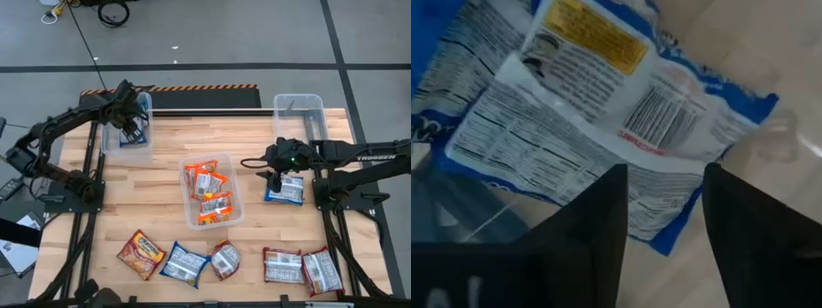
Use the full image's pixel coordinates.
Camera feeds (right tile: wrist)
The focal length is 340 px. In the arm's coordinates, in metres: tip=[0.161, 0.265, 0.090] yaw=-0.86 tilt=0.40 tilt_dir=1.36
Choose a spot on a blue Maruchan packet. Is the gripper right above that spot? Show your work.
Blue Maruchan packet: pixel (587, 110)
Spot straight below the gripper: (698, 149)
Gap right in the image ≈ -0.034 m
Gap up in the image ≈ 0.024 m
Image right, in the arm's axes = (cos(yaw), sin(yaw)) = (cos(-0.86), sin(-0.86)) = (0.652, -0.758)
Image up, in the arm's axes = (-sin(yaw), cos(yaw)) = (0.758, 0.652)
Move = gap right × image right + gap up × image up = -0.034 × (0.652, -0.758) + 0.024 × (0.758, 0.652) = (-0.004, 0.041) m
New position = tip + move = (0.161, 0.265) + (-0.004, 0.041) = (0.157, 0.306) m
Distance to move = √((-0.004)² + 0.041²) = 0.041 m
Lined up (within 0.02 m)? 0.041 ≥ 0.02, so no
